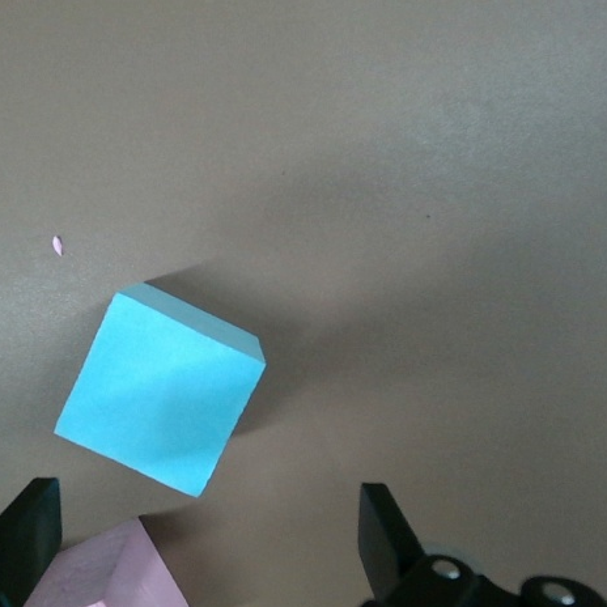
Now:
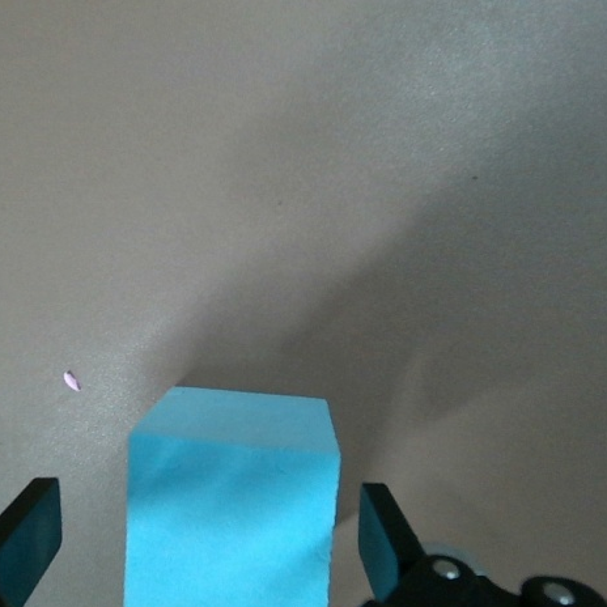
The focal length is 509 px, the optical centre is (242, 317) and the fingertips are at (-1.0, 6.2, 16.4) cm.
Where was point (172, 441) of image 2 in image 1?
[147, 310]
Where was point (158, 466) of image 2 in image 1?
[128, 324]
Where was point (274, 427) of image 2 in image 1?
[220, 333]
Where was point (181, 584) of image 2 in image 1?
[108, 419]
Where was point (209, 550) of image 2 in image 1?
[141, 400]
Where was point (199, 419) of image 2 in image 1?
[166, 306]
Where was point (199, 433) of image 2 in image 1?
[167, 312]
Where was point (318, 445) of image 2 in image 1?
[251, 353]
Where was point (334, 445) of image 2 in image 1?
[262, 358]
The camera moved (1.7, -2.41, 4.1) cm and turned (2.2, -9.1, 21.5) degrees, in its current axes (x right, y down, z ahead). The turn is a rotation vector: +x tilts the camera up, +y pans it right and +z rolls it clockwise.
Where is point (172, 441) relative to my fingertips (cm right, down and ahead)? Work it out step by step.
Match in image 1: (147, 310)
Lens distortion: small
Without the rotation = (147, 310) rotated by (-2.2, 9.1, -21.5) degrees = (235, 349)
Parallax in y = 349 − 441 = -92 px
Pixels from centre = 349 − 317 = 32 px
Depth = (focal length × move down − pixels from centre × move ahead) / parallax = (509 × (-2.41) − 32 × 4.1) / (-92) = (-1226.69 − 131.2) / (-92) = -1357.89 / (-92) = 14.8 cm
Right of the camera = (x − centre x) × depth / focal length = (172 − 242) × 14.8 / 509 = -2.0 cm
Down from the camera = (y − centre y) × depth / focal length = (441 − 317) × 14.8 / 509 = 3.6 cm
From the fingertips = (right, down, depth) − fingertips = (-2.0, 3.6, 14.8) − (-1.0, 6.2, 16.4) = (-1.0, -2.6, -1.6) cm
Between the fingers? no
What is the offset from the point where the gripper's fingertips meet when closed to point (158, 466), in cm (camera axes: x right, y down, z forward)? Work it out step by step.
Match in image 1: (128, 324)
Lens distortion: small
Without the rotation = (128, 324) rotated by (-2.2, 9.1, -21.5) degrees = (222, 369)
Parallax in y = 369 − 466 = -97 px
Pixels from centre = 369 − 317 = 52 px
Depth = (focal length × move down − pixels from centre × move ahead) / parallax = (509 × (-2.41) − 52 × 4.1) / (-97) = (-1226.69 − 213.2) / (-97) = -1439.89 / (-97) = 14.8 cm
Right of the camera = (x − centre x) × depth / focal length = (158 − 242) × 14.8 / 509 = -2.4 cm
Down from the camera = (y − centre y) × depth / focal length = (466 − 317) × 14.8 / 509 = 4.3 cm
From the fingertips = (right, down, depth) − fingertips = (-2.4, 4.3, 14.8) − (-1.0, 6.2, 16.4) = (-1.4, -1.9, -1.6) cm
Between the fingers? no
